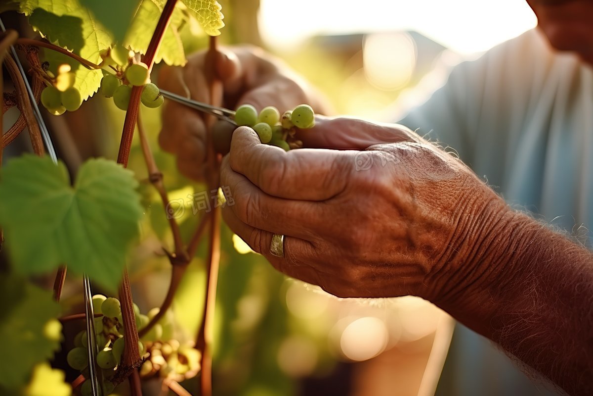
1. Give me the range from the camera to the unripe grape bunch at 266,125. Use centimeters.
38.6 cm
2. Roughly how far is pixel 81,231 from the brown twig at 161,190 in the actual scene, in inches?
5.4 in
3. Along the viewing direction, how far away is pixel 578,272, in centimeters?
41.7 cm
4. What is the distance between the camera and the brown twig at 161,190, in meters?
0.389 m
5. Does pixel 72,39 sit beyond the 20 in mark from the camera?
no
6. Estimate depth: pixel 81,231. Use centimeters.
25.3 cm
